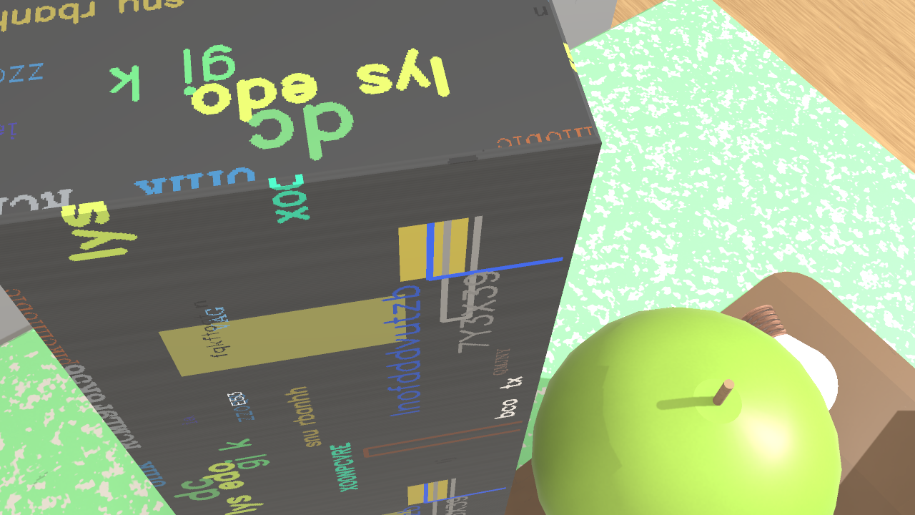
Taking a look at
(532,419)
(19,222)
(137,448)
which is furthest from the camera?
(532,419)

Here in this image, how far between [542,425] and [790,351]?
0.095 m

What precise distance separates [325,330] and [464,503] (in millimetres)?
105

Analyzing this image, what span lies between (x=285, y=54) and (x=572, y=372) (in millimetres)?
155

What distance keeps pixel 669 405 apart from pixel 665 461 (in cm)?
1.4

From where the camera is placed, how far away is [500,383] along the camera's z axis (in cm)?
17.0

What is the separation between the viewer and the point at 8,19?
12.0cm

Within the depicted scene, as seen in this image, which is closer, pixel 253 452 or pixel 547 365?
pixel 253 452

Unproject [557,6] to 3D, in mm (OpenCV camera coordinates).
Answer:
(50, -125, 465)

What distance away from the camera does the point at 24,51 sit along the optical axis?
4.61 inches

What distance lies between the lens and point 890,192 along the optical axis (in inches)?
14.28

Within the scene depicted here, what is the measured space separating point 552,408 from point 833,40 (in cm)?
121.2

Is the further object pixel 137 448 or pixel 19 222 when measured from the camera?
pixel 137 448

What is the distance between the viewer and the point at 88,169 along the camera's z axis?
108 millimetres

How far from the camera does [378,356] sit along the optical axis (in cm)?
15.1

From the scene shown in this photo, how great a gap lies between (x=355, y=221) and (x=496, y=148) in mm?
20

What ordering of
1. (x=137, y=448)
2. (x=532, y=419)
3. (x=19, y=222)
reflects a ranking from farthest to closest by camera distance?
(x=532, y=419)
(x=137, y=448)
(x=19, y=222)

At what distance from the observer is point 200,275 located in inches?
4.76

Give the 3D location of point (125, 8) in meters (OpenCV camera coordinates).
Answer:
(-0.043, -0.032, 0.122)

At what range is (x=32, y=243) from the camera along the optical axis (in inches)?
4.26

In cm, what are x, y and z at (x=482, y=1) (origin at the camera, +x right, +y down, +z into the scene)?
(0.3, -3.4, 12.5)

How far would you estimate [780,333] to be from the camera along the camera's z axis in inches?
12.07
